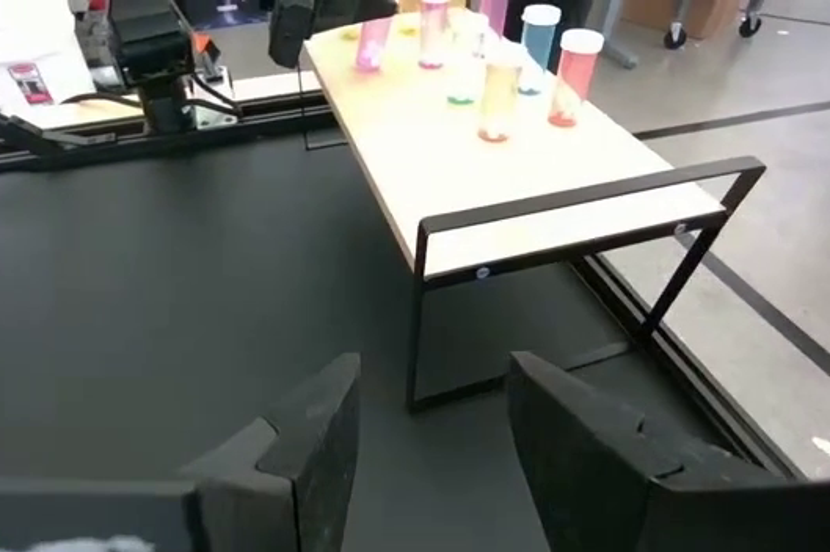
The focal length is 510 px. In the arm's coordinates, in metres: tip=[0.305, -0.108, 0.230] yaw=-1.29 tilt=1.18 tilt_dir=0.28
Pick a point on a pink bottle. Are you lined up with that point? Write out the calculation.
Pink bottle: at (581, 41)
Spot straight below the gripper: below the picture
Offset right in the picture ≈ 0.123 m
Offset up in the picture ≈ 0.294 m
Picture right, in the arm's axes = (cos(yaw), sin(yaw)) = (cos(-1.29), sin(-1.29)) = (0.277, -0.961)
Picture up, in the arm's axes = (-sin(yaw), cos(yaw)) = (0.961, 0.277)
Move = offset right × picture right + offset up × picture up = 0.123 × (0.277, -0.961) + 0.294 × (0.961, 0.277) = (0.317, -0.037) m
New position = tip + move = (0.305, -0.108) + (0.317, -0.037) = (0.622, -0.145) m
Distance to move = √(0.317² + (-0.037)²) = 0.319 m
Lined up (within 0.02 m)? 0.319 ≥ 0.02, so no
